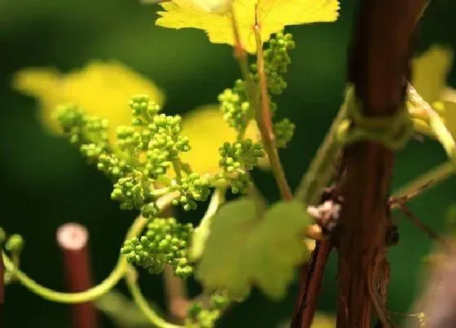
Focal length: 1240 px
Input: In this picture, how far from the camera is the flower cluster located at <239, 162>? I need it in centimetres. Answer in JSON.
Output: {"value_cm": 34.8}
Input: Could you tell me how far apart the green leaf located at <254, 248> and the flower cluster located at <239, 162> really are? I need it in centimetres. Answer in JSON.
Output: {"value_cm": 5.0}
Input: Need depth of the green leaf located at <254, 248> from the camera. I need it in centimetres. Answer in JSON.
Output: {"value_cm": 30.3}
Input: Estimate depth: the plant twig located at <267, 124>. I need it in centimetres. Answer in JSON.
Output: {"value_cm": 34.5}
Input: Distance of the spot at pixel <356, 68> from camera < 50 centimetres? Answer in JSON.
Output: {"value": true}
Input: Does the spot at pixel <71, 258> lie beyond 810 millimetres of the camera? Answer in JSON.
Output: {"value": false}
